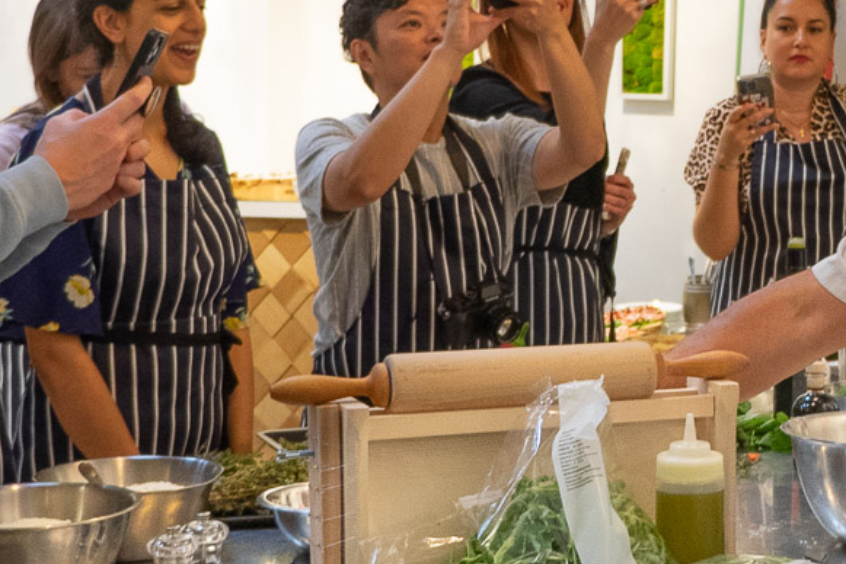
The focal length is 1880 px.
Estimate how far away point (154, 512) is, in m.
2.11
